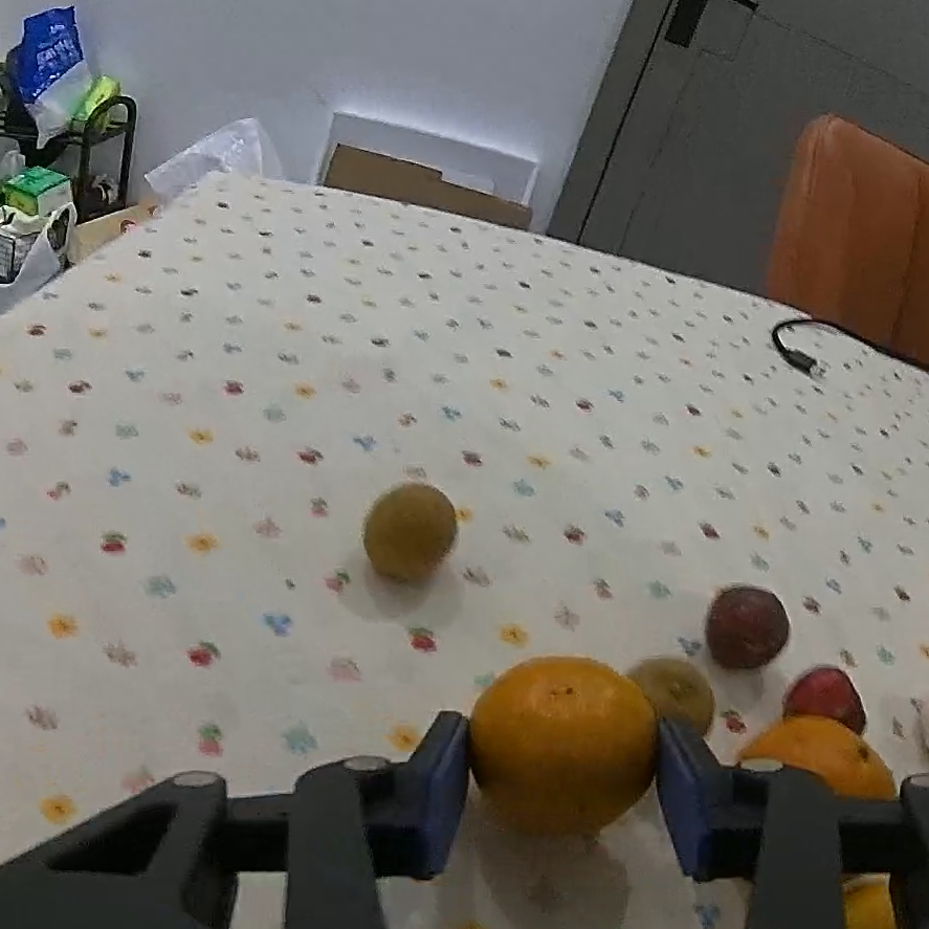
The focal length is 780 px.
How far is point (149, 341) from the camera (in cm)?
25.8
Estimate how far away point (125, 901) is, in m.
0.061
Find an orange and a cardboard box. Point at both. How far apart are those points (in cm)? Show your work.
Orange: at (560, 733), depth ≈ 13.6 cm
Cardboard box: at (356, 171), depth ≈ 146.4 cm
Offset across the image ≈ 93.5 cm
Depth offset = 146.4 - 13.6 = 132.8 cm
Total distance = sqrt(offset across the image^2 + depth offset^2) = sqrt(93.5^2 + 132.8^2) = 162.4 cm
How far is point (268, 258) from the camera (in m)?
0.342
